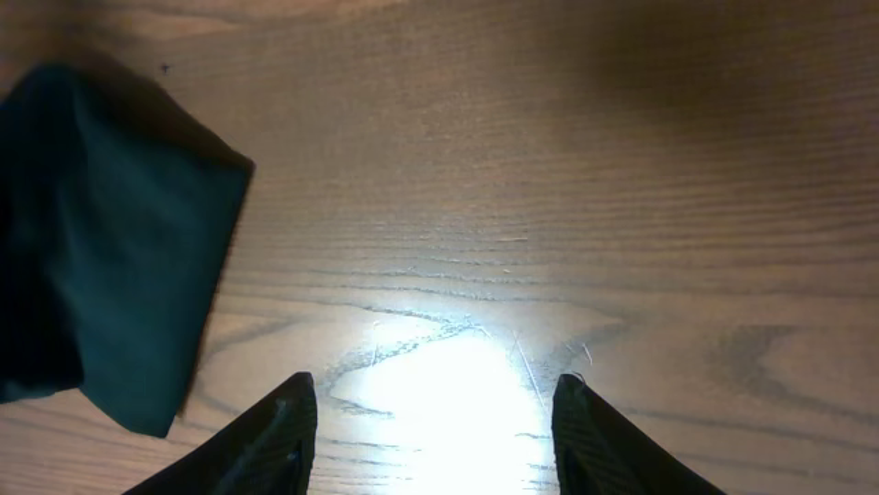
The lateral offset of the dark cloth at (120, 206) from the gripper fingertips is 199 millimetres left.
The dark cloth is at a depth of 277 millimetres.
